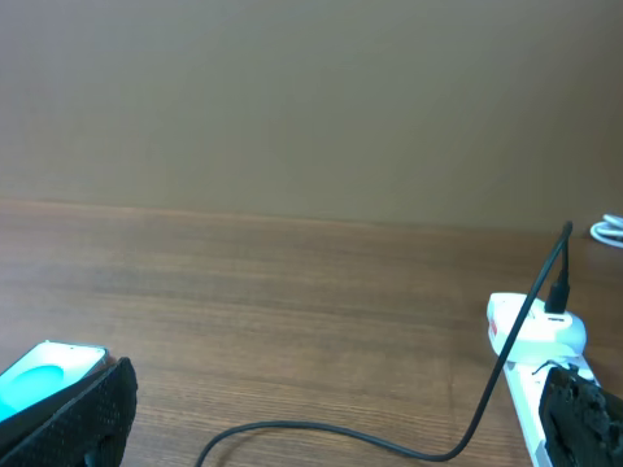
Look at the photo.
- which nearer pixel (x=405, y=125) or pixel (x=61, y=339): pixel (x=61, y=339)
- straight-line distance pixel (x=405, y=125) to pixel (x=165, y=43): 0.339 meters
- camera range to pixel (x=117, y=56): 0.588 meters
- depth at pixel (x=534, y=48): 0.498 meters
